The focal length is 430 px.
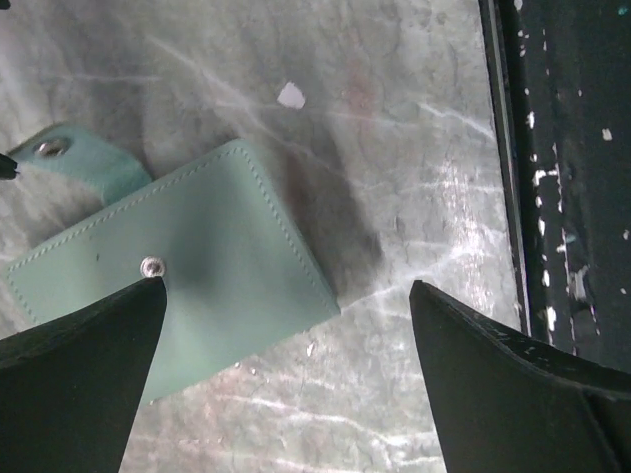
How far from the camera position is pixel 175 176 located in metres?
0.148

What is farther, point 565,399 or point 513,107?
point 513,107

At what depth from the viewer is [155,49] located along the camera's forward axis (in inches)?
6.12

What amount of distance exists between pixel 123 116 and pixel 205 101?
0.104ft

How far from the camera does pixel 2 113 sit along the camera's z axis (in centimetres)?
15.9

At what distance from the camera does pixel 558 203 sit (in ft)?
0.563

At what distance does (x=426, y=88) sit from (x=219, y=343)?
12.6cm

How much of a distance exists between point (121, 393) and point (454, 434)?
8.7 centimetres

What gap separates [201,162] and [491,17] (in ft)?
0.379

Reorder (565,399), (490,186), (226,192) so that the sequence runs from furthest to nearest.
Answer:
1. (490,186)
2. (226,192)
3. (565,399)

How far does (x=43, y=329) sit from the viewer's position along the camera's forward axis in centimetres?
9.4

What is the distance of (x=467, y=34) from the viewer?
0.157 meters

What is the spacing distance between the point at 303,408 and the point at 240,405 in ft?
0.092

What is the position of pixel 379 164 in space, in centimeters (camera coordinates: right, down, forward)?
(2.5, -2.8, 16.7)

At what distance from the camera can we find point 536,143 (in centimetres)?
16.6

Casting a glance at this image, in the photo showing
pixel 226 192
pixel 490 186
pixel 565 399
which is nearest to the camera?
pixel 565 399

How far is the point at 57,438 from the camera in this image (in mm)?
84

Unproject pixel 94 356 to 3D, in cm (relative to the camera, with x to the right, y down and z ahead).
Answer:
(-5.1, 2.8, 9.8)

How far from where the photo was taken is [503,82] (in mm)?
161

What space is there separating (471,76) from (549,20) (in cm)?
3.2

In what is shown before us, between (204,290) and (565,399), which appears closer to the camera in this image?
(565,399)

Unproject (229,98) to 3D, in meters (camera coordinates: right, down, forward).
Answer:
(-0.032, -0.051, 0.160)

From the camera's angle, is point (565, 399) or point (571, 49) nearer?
point (565, 399)
